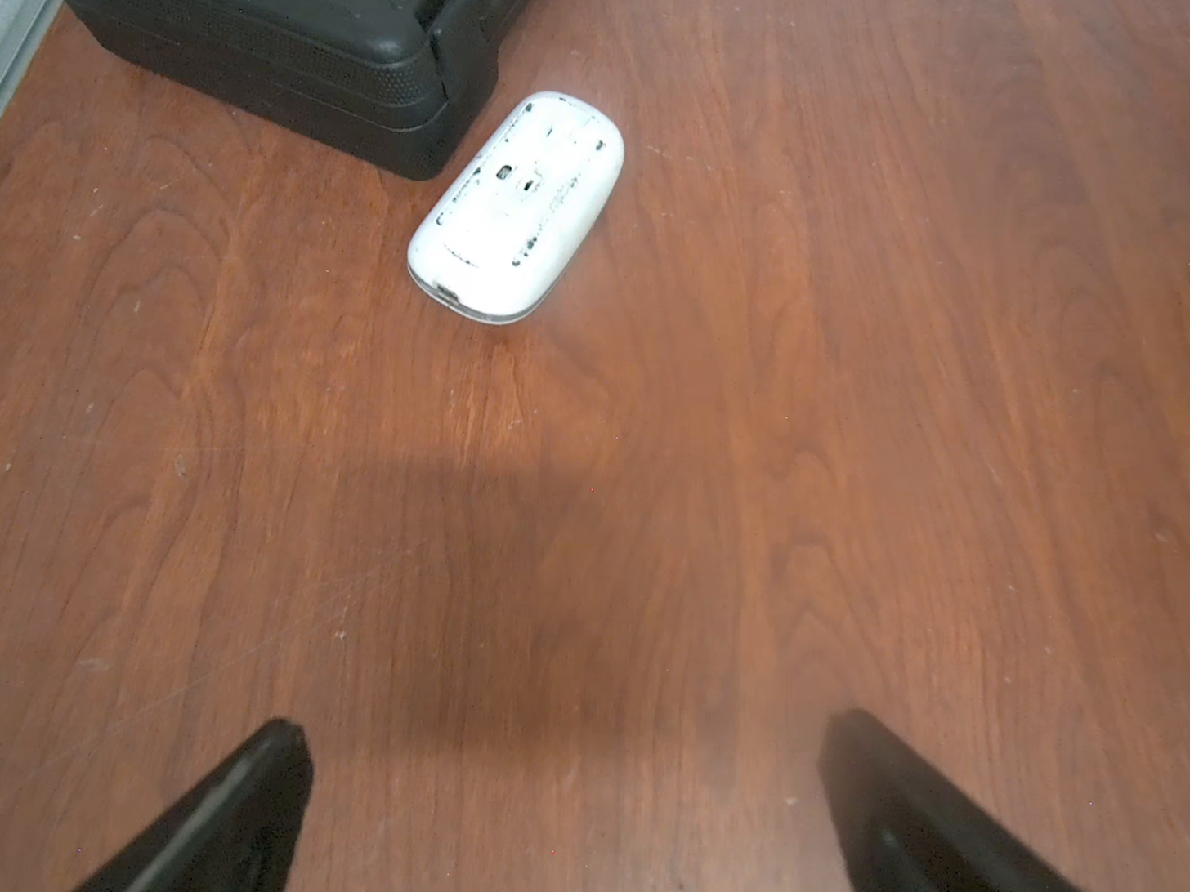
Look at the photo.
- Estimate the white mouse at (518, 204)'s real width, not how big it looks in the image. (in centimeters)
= 5.6
